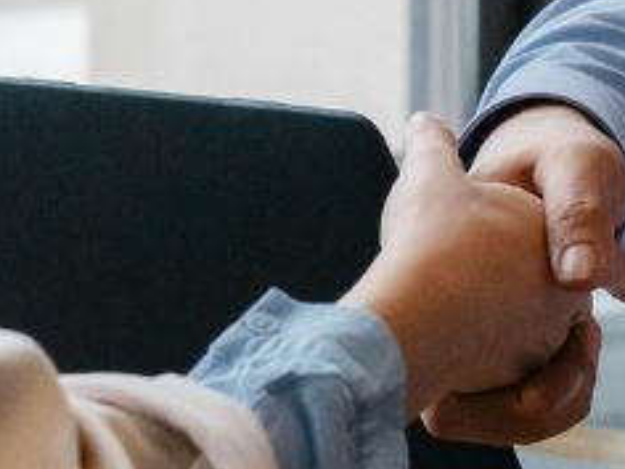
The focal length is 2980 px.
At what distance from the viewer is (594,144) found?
1702 mm

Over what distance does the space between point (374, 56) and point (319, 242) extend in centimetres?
236

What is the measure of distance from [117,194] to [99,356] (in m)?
0.10

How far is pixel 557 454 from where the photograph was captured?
1.95m

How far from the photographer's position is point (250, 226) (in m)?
1.36

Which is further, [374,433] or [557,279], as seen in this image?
[557,279]

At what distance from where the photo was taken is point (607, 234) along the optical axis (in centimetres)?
153

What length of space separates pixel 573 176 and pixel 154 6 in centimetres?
205

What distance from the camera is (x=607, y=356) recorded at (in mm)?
3888

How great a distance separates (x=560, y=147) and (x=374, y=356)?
651mm

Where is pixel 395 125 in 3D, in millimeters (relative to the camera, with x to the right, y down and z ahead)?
(103, -135, 3706)

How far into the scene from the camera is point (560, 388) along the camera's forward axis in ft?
4.67

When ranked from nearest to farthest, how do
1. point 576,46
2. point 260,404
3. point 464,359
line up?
1. point 260,404
2. point 464,359
3. point 576,46

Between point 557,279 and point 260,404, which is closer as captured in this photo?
point 260,404

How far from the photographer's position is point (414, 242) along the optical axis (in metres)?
1.23

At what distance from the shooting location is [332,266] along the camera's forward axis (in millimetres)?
1342

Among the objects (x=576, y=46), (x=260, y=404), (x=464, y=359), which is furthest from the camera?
(x=576, y=46)

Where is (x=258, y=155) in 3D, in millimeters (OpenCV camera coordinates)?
(-25, -36, 1346)

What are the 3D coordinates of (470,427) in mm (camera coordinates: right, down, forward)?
(73, 89, 1382)

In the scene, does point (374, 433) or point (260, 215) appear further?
point (260, 215)

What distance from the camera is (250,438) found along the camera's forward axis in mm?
964

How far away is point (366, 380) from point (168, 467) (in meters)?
0.11

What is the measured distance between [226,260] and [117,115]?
93 millimetres
